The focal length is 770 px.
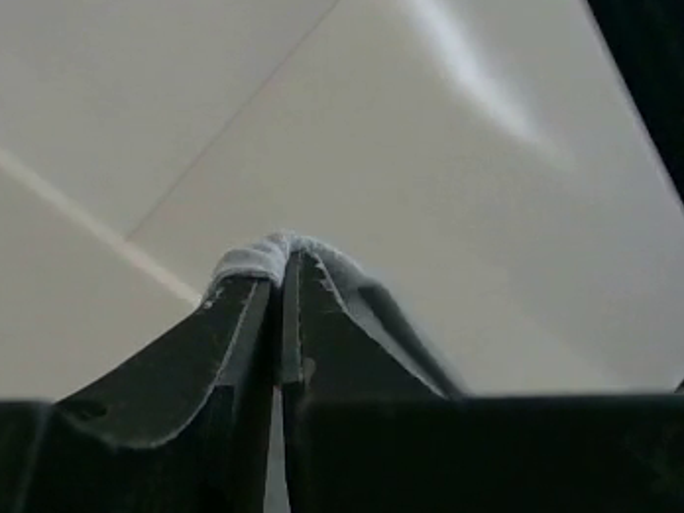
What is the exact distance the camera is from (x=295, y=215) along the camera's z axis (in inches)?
34.17

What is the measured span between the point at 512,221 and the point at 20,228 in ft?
2.156

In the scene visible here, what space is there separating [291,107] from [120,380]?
0.747 meters

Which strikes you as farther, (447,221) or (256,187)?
(447,221)

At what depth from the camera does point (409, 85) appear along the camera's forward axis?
0.886 metres

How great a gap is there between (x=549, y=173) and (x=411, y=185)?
246mm

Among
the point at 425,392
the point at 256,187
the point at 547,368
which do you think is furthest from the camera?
the point at 547,368

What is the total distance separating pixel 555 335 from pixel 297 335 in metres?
1.185

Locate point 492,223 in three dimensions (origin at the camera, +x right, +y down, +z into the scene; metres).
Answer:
(0.204, -0.047, 1.057)

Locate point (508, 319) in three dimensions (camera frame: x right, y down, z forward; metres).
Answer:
(0.243, 0.090, 1.153)

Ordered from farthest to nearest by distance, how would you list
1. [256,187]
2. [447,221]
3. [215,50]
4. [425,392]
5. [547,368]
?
[547,368] → [447,221] → [256,187] → [215,50] → [425,392]

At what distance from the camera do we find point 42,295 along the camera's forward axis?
0.727m

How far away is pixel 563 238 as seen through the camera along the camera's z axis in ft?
3.782

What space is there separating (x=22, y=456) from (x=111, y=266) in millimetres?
759

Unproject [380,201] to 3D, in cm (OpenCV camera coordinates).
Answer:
(4.6, -6.8, 92.9)

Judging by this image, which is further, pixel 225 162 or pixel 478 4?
pixel 478 4

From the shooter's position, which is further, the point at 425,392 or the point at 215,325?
the point at 215,325

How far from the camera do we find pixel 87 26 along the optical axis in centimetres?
65.6

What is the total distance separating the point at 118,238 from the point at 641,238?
87.7 centimetres

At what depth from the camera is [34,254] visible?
707 millimetres

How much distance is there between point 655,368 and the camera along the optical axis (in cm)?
144.3

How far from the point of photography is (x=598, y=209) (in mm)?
1178

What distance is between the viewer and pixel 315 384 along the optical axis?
0.084 m
